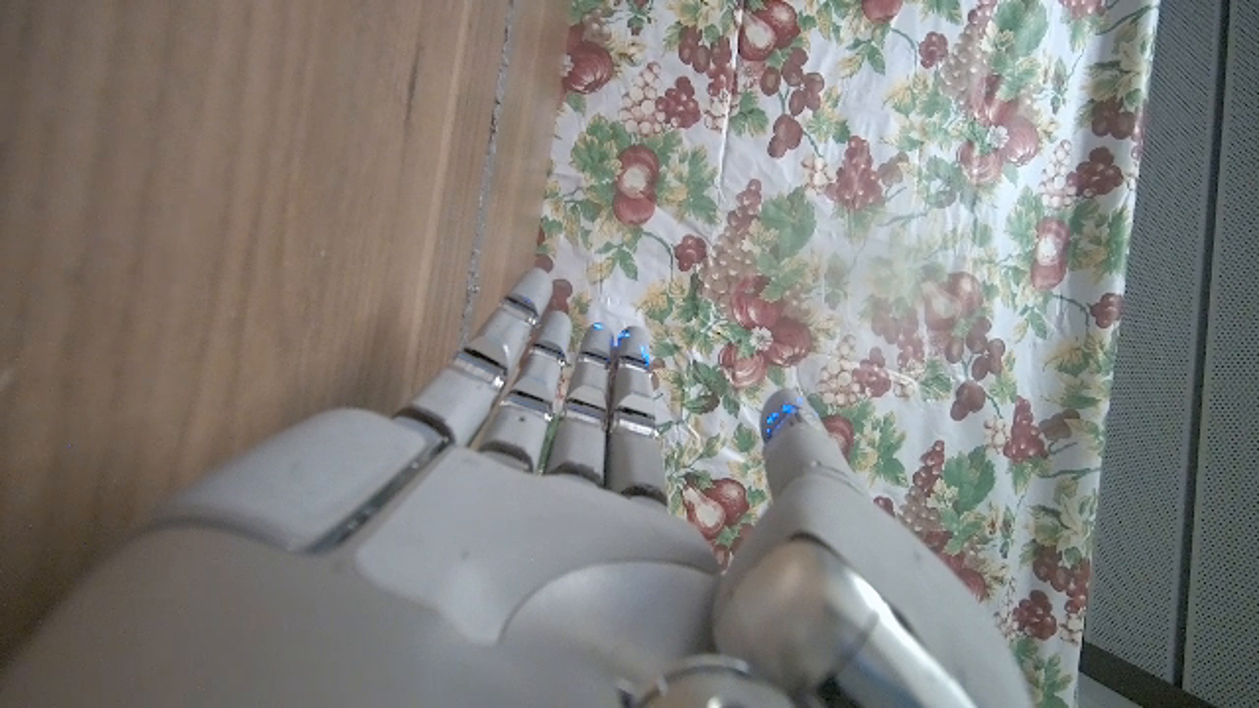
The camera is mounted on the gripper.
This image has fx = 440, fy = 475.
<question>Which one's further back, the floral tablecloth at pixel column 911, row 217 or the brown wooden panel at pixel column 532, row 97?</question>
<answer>Farther: the floral tablecloth</answer>
